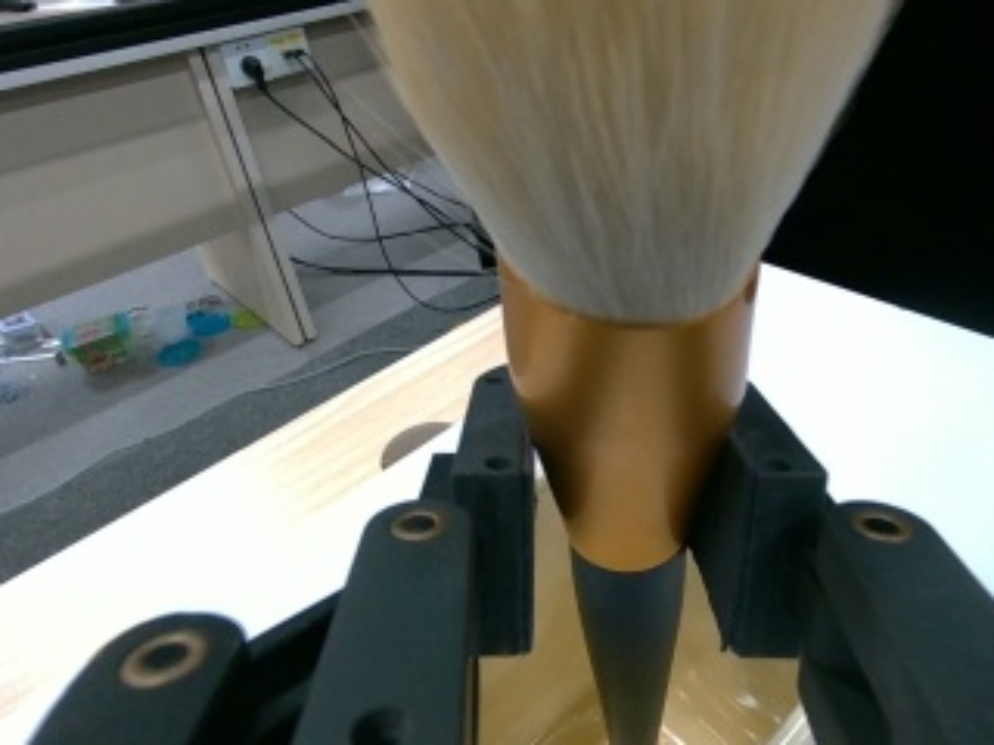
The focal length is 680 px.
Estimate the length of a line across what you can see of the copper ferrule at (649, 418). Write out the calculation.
Physical span ≈ 2.5 cm
Endpoints: (527, 414), (732, 422)
Span in pixels = √((732 − 527)² + (422 − 414)²) = 205 px
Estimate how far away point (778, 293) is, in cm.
42.1
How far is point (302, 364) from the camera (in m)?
1.57
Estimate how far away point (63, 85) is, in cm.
111.5
